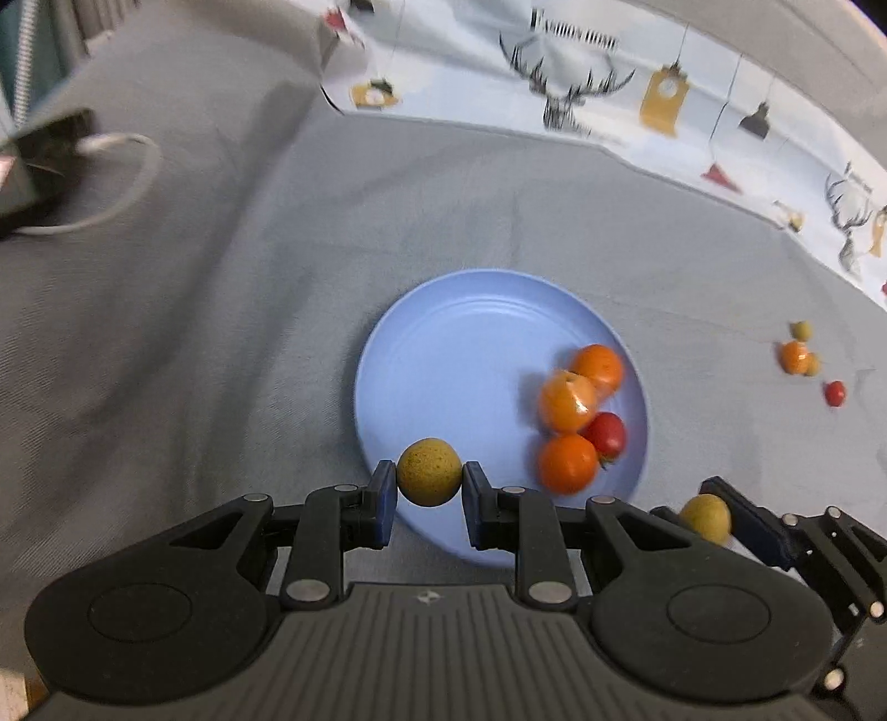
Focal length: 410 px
For a two-finger grasp, how wide is the yellow-green round fruit? Use cm. Answer in JSON. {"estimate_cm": 2.1}
Based on this photo, what's the distance between the red tomato @ column 608, row 434 and the blue plate @ column 444, row 355? Use cm. Answer in JSON. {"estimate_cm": 12.0}
